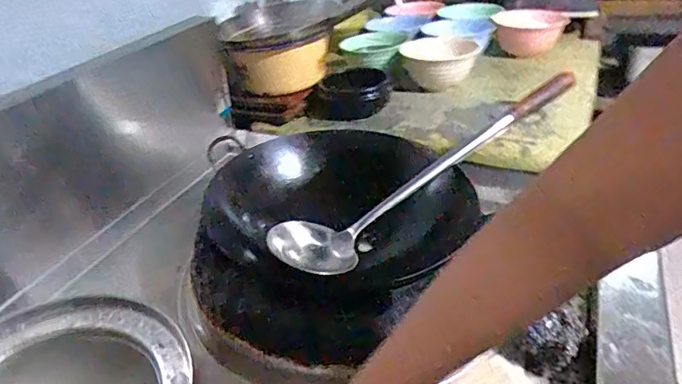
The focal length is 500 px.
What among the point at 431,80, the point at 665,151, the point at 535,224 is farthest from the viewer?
the point at 431,80

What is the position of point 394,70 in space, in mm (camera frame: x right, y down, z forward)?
(108, -255, 1054)

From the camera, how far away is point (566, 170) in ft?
1.093

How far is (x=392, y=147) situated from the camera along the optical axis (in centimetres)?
74.3

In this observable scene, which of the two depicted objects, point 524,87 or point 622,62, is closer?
point 524,87

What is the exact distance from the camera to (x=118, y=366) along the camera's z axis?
558mm

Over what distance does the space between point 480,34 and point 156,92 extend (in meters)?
0.702

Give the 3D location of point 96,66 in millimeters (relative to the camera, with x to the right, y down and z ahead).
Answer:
(-371, -191, 716)

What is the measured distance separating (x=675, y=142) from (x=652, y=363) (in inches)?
11.95

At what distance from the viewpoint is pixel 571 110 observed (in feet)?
3.036

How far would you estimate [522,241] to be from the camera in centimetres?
34.8

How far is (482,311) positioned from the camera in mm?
361

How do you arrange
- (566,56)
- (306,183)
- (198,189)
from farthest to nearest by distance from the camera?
1. (566,56)
2. (198,189)
3. (306,183)

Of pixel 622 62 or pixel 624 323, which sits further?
pixel 622 62

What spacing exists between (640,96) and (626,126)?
0.061ft

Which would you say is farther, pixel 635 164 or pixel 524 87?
pixel 524 87

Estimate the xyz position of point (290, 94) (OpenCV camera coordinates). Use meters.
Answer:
(-0.107, -0.201, 1.015)

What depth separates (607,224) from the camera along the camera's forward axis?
0.329m

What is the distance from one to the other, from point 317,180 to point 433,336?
0.375 metres

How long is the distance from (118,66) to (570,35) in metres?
0.976

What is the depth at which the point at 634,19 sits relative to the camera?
156.6cm

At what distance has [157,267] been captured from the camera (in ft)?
2.507

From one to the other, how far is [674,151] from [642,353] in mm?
301
